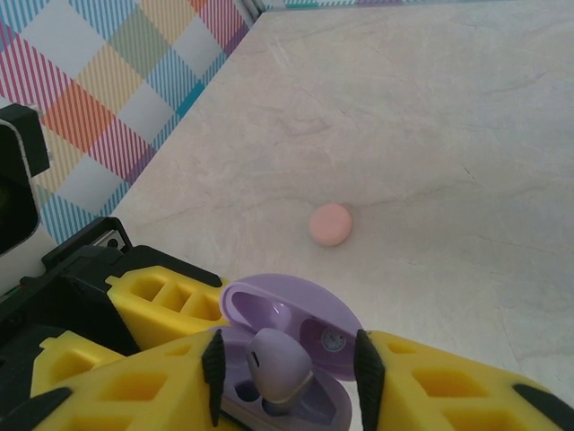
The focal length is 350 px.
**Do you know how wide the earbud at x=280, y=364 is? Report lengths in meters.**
0.016

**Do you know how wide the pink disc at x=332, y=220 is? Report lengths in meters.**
0.047

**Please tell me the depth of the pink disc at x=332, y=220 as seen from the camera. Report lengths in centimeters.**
39.1

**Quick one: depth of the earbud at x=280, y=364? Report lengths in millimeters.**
91

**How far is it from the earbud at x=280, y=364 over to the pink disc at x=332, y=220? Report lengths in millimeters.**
308

